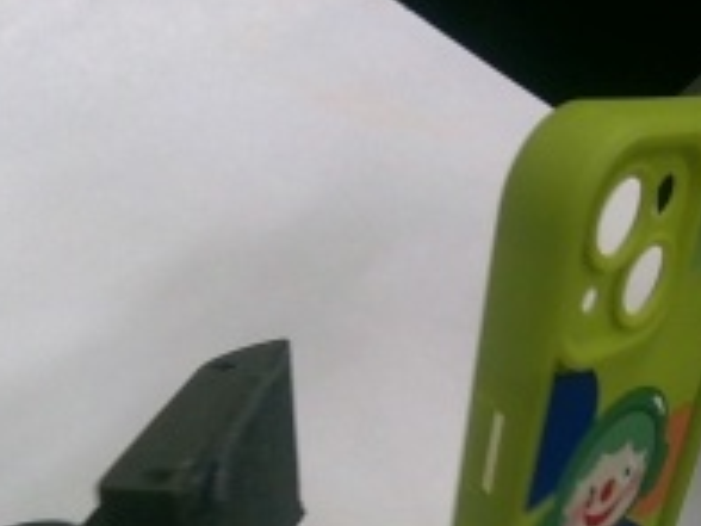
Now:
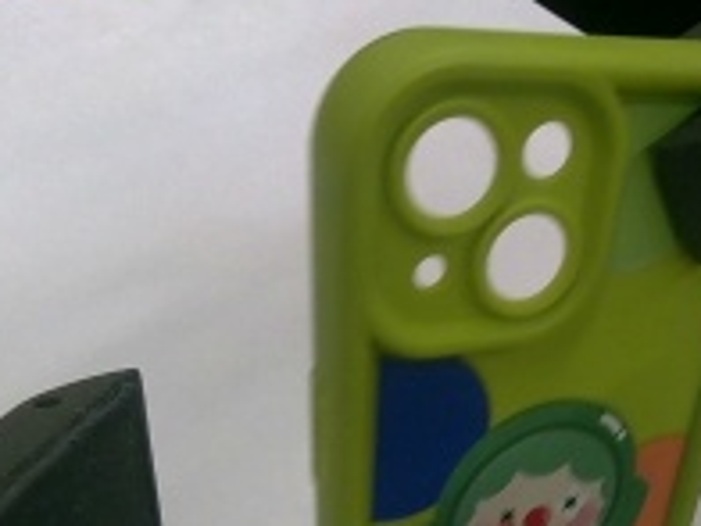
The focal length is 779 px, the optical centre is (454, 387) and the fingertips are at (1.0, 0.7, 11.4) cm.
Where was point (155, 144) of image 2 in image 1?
[67, 141]
